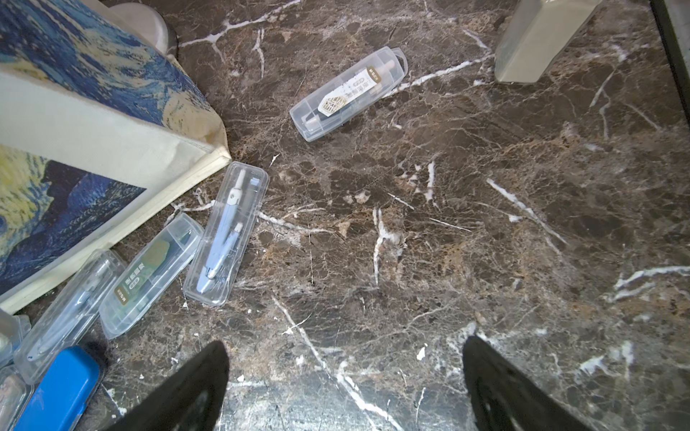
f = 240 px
Operator: Sideways and up-down adjustment to point the claw at the blue case seen at 63,389, in inches? Answer in JSON. Positive means right and up.
Robot: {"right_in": -11.1, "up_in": -6.6}
Operator: Advance the TCP 1 inch along its approach direction: would it remain short of the blue case seen at 63,389? Answer in JSON.
Robot: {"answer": true}
